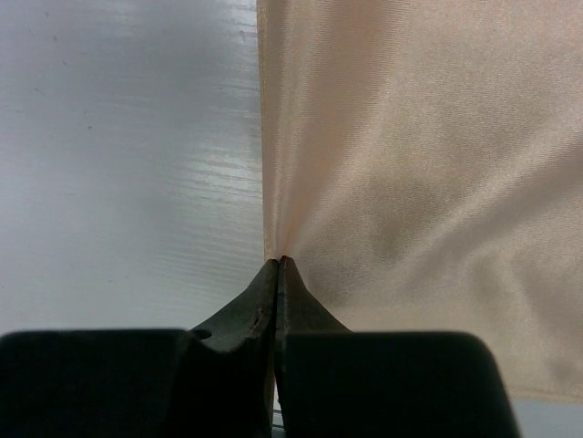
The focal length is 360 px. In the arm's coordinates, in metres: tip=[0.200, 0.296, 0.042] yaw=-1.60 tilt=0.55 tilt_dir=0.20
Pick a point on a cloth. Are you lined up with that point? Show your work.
Cloth: at (424, 120)
Going straight down, the gripper lands at: (286, 254)
Error right in the picture ≈ 0.053 m
Error up in the picture ≈ 0.059 m
Picture right, in the arm's axes = (cos(yaw), sin(yaw)) = (cos(-1.60), sin(-1.60)) = (-0.029, -1.000)
Picture up, in the arm's axes = (-sin(yaw), cos(yaw)) = (1.000, -0.029)
Move = error right × picture right + error up × picture up = 0.053 × (-0.029, -1.000) + 0.059 × (1.000, -0.029) = (0.057, -0.055) m
Target = tip + move = (0.200, 0.296) + (0.057, -0.055) = (0.257, 0.241) m
Length of the move = √(0.057² + (-0.055)²) = 0.079 m
Lined up (within 0.02 m)? 0.079 ≥ 0.02, so no
